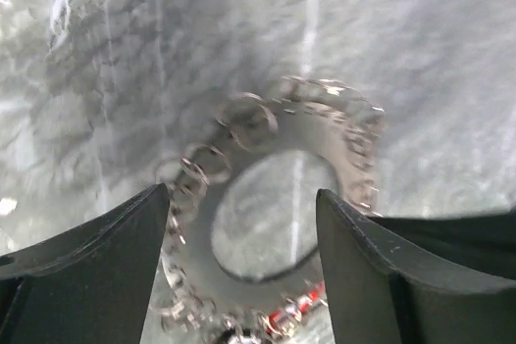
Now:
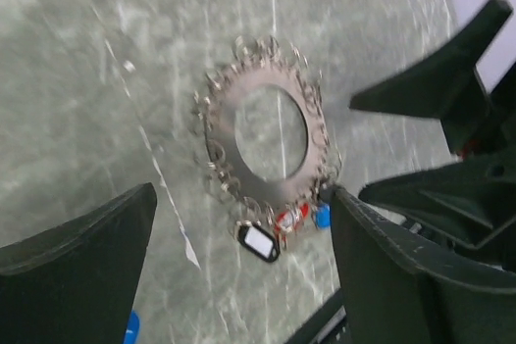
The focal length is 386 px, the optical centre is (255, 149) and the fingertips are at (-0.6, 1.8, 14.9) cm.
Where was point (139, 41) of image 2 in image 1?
[17, 157]
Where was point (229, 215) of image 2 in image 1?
[200, 332]
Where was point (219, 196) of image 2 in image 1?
[187, 319]
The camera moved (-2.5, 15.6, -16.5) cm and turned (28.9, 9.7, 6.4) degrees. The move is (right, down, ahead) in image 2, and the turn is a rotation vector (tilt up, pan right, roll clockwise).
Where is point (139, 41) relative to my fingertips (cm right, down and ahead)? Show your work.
In image 1: (17, 157)
Lens distortion: small
Without the rotation = (17, 157) rotated by (-28.9, -9.7, -6.4) degrees = (-130, 436)
Shift in y = 436 - 41 = 395 px
Pixels from centre = 436 - 149 = 287 px
Depth = (focal length * move down - pixels from centre * move ahead) / shift = (386 * 15.6 - 287 * (-16.5)) / 395 = (6021.6 - (-4735.5)) / 395 = 10757.1 / 395 = 27.2 cm
Right of the camera = (x - centre x) * depth / focal length = (139 - 255) * 27.2 / 386 = -8.2 cm
Down from the camera = (y - centre y) * depth / focal length = (41 - 149) * 27.2 / 386 = -7.6 cm
Offset = (right, down, depth) - fingertips = (-8.2, -7.6, 27.2) - (-0.6, 1.8, 14.9) = (-7.6, -9.4, 12.3) cm
Between the fingers? no
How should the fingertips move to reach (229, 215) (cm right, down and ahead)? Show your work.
In image 1: (200, 332)
Lens distortion: small
Without the rotation = (200, 332) rotated by (-28.9, -9.7, -6.4) degrees = (127, 724)
Shift in y = 724 - 215 = 509 px
Pixels from centre = 724 - 149 = 575 px
Depth = (focal length * move down - pixels from centre * move ahead) / shift = (386 * 15.6 - 575 * (-16.5)) / 509 = (6021.6 - (-9487.5)) / 509 = 15509.1 / 509 = 30.5 cm
Right of the camera = (x - centre x) * depth / focal length = (229 - 255) * 30.5 / 386 = -2.1 cm
Down from the camera = (y - centre y) * depth / focal length = (215 - 149) * 30.5 / 386 = 5.2 cm
Offset = (right, down, depth) - fingertips = (-2.1, 5.2, 30.5) - (-0.6, 1.8, 14.9) = (-1.5, 3.4, 15.6) cm
Between the fingers? no
